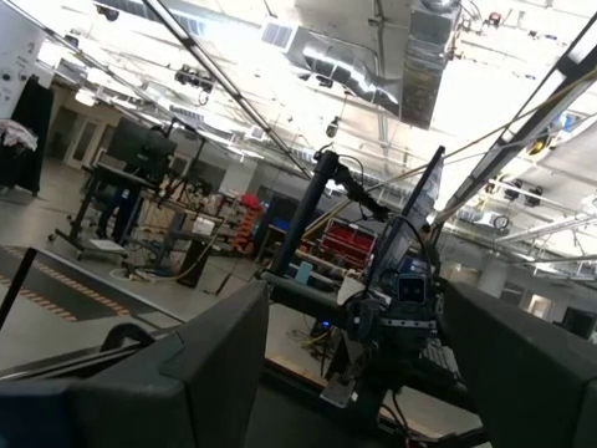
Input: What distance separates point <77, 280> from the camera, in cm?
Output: 294.7 centimeters
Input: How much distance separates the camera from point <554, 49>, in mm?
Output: 2605 millimeters
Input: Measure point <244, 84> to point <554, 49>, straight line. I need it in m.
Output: 3.417 meters
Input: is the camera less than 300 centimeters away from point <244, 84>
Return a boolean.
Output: False
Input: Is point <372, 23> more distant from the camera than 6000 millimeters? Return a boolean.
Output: False
